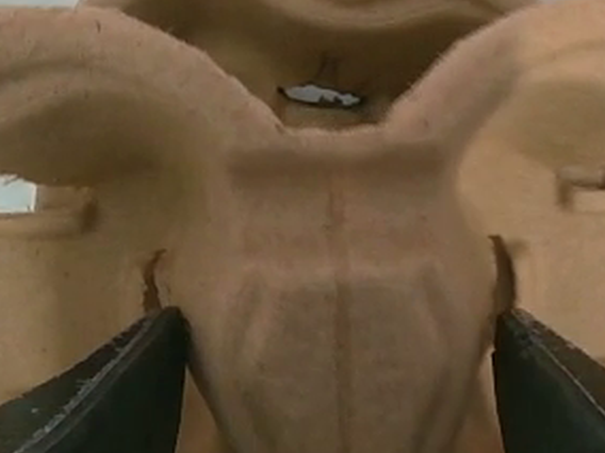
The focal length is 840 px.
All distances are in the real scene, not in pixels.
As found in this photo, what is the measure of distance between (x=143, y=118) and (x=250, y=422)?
0.045 meters

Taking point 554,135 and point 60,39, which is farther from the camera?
point 554,135

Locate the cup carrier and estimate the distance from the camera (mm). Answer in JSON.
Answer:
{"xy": [335, 337], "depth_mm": 114}

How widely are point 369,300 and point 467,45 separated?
38 millimetres

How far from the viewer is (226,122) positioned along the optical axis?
111mm

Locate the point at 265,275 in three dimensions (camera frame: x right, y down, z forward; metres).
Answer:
(-0.005, 0.007, 0.114)

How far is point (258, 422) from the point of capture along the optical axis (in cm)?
11.7

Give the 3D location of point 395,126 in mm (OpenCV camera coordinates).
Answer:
(13, -14, 113)

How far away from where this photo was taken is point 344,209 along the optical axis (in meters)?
0.114

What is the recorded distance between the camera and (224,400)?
119 mm

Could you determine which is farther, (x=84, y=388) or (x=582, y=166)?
(x=582, y=166)

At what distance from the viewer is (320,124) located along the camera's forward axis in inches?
7.69

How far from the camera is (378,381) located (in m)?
0.115

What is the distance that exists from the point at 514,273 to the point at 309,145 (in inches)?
2.56

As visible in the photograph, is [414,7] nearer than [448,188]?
No

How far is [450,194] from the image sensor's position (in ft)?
0.383

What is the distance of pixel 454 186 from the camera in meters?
0.118

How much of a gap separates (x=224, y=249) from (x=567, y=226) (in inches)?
2.92
